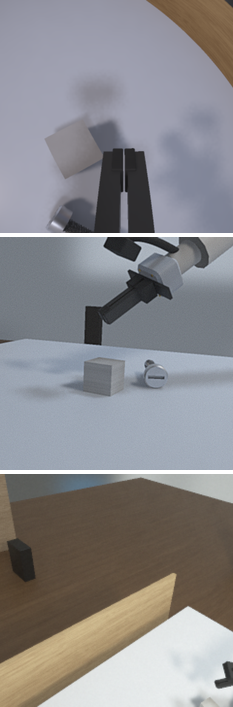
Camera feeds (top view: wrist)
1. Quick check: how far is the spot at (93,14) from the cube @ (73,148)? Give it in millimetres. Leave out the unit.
293
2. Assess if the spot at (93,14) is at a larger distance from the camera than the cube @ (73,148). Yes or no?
yes
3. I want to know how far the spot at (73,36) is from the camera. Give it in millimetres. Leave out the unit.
249
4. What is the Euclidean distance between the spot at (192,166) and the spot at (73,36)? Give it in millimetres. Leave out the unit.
314
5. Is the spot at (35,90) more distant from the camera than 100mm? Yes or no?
yes
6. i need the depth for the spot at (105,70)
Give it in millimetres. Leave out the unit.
239
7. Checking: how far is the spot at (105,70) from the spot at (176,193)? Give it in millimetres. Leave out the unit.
226
